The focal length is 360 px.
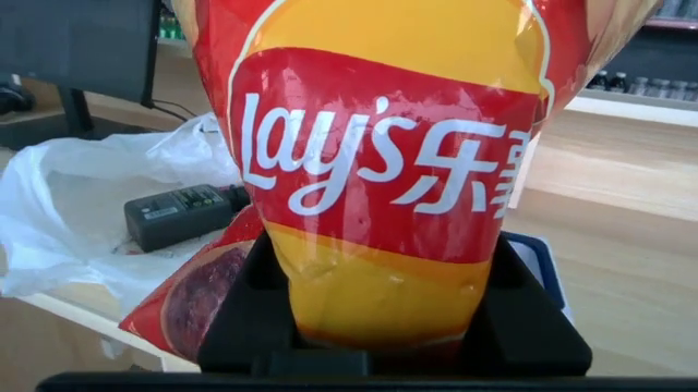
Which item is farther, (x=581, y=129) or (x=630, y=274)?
(x=581, y=129)

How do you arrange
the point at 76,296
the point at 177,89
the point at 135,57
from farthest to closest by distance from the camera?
the point at 177,89
the point at 135,57
the point at 76,296

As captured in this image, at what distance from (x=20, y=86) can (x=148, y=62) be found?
532 mm

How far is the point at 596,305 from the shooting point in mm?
374

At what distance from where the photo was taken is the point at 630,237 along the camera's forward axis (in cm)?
50.6

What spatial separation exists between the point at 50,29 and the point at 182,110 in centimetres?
25.8

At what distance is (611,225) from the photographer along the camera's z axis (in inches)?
21.04

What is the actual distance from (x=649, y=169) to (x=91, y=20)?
0.904 m

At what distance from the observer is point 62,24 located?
1.905 ft

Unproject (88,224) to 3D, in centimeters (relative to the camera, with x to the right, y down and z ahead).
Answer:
(-26.7, 3.1, 37.1)

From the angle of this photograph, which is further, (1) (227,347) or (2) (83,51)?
(2) (83,51)

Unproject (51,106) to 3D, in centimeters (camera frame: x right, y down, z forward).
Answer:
(-67.3, -20.4, 81.8)

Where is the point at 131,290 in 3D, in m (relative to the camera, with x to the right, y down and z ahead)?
(-0.150, 0.067, 0.250)

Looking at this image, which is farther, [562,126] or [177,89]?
[177,89]

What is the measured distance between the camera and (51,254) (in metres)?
0.239

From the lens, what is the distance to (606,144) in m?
0.564

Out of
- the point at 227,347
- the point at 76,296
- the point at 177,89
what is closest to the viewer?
the point at 227,347

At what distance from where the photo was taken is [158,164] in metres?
0.506

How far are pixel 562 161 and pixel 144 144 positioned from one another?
0.653 metres

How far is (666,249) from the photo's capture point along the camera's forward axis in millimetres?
488

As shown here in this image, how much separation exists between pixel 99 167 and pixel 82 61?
255mm

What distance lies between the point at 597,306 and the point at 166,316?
418mm

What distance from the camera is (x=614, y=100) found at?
469 millimetres
